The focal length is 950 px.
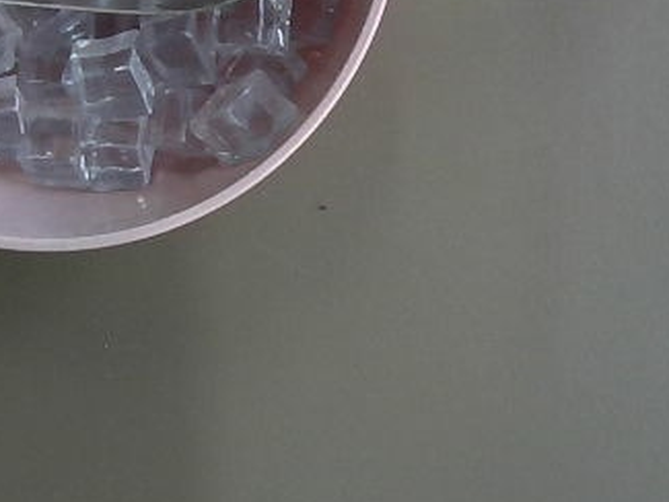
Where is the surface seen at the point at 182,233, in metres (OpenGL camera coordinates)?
(-0.058, 0.007, -0.366)

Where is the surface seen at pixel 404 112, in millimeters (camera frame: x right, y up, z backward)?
(27, 53, -360)

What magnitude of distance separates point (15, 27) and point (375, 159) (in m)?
0.137

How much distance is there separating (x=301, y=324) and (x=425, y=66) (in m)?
0.109

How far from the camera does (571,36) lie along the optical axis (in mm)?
357

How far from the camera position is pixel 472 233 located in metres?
0.364

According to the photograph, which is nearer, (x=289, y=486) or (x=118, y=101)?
(x=118, y=101)

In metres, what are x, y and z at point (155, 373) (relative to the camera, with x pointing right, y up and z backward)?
(-0.069, -0.047, -0.371)

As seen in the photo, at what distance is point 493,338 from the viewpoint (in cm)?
36.8

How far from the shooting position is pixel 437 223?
364 mm

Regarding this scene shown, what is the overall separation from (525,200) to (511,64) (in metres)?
0.052

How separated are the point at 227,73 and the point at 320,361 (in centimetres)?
12.4

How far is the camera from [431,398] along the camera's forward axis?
37.0 centimetres

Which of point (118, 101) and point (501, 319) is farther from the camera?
point (501, 319)

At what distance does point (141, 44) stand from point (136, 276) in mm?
103

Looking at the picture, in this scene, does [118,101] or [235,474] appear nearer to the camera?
[118,101]

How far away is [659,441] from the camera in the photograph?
370mm

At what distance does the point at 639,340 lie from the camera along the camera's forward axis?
14.46 inches

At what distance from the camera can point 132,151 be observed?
0.311m

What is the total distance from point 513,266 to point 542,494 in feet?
0.295

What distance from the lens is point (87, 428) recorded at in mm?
373
